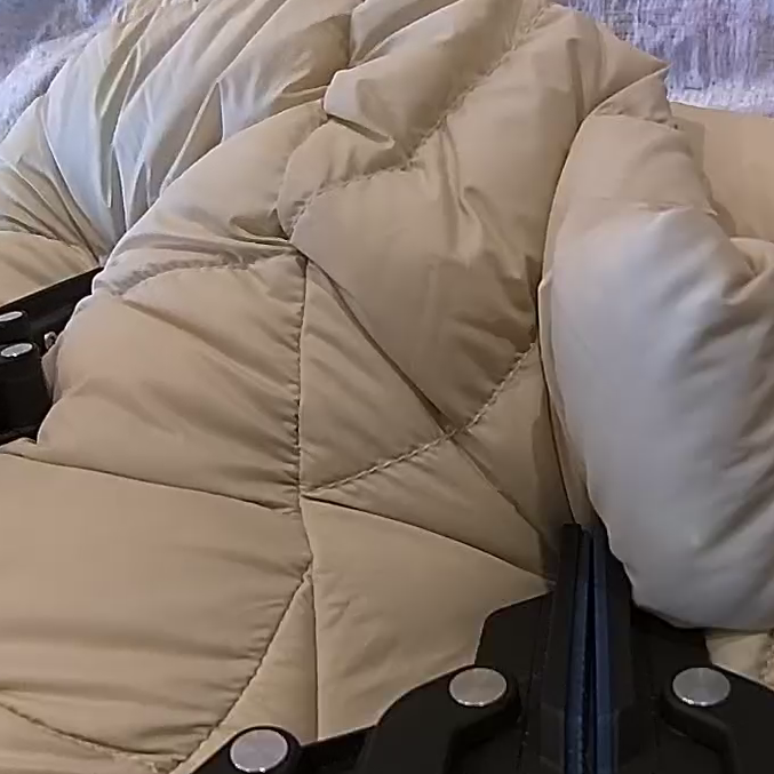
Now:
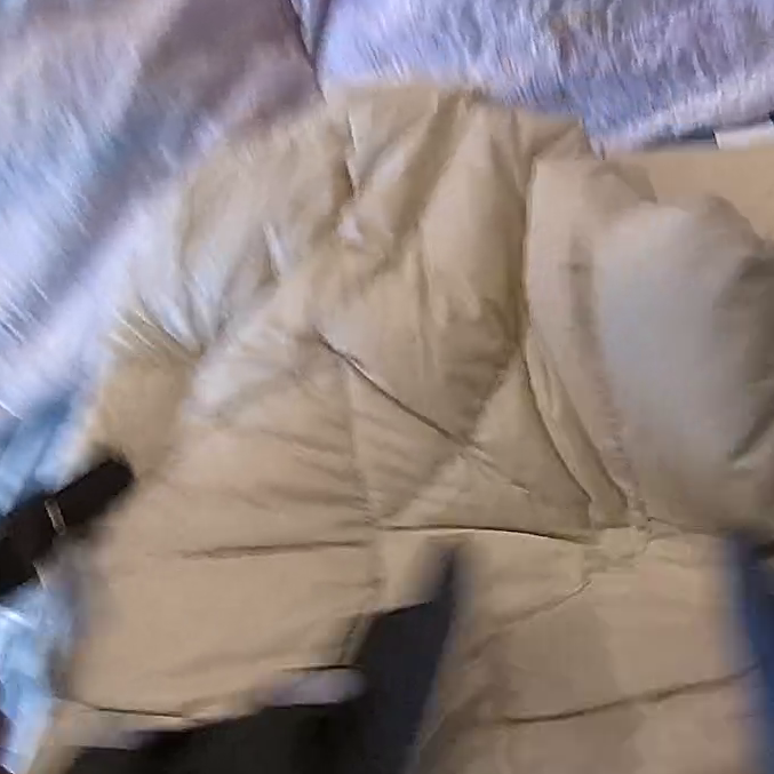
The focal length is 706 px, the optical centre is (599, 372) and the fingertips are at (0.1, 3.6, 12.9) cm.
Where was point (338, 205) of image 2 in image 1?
[329, 69]
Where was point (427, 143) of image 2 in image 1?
[484, 19]
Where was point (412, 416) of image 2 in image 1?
[389, 366]
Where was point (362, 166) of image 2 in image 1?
[374, 28]
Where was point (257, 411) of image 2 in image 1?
[170, 290]
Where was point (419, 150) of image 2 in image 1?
[471, 24]
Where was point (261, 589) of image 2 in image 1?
[123, 537]
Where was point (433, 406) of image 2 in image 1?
[423, 364]
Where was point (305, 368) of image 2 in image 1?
[251, 256]
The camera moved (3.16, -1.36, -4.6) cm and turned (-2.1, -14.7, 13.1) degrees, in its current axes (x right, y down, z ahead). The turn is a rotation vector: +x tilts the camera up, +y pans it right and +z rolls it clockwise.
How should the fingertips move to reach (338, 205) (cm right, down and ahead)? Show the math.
Same point in image 1: (329, 69)
Lens distortion: too large to triangulate
Estimated depth ~ 15.8 cm
Right of the camera ~ -6.3 cm
Down from the camera ~ -4.0 cm
From the fingertips = (right, down, depth) - fingertips = (-6.3, -4.0, 15.8) - (0.1, 3.6, 12.9) = (-6.4, -7.6, 2.9) cm
Would closing now pinch that exact spot? no
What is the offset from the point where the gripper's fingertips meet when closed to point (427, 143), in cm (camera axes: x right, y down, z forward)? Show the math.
Same point in image 1: (484, 19)
Lens distortion: too large to triangulate
Estimated depth ~ 16.0 cm
Right of the camera ~ -4.2 cm
Down from the camera ~ -5.5 cm
From the fingertips = (right, down, depth) - fingertips = (-4.2, -5.5, 16.0) - (0.1, 3.6, 12.9) = (-4.3, -9.1, 3.1) cm
Would closing now pinch that exact spot? no
